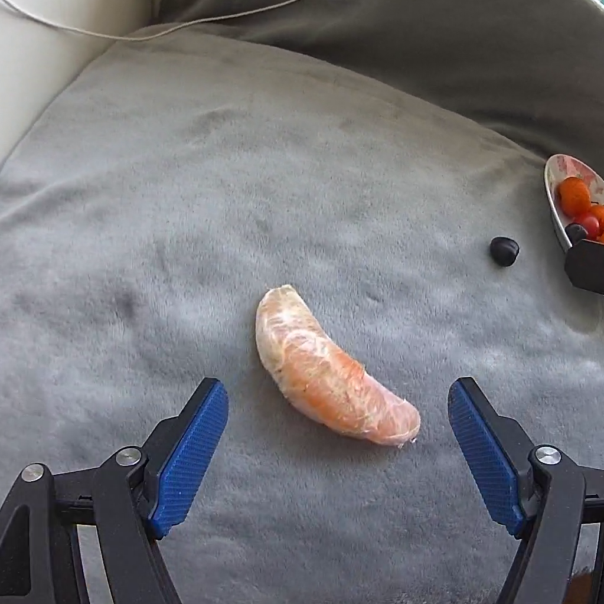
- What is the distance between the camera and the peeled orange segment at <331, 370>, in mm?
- 168 millimetres
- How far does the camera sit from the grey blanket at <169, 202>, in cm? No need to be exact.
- 20 centimetres
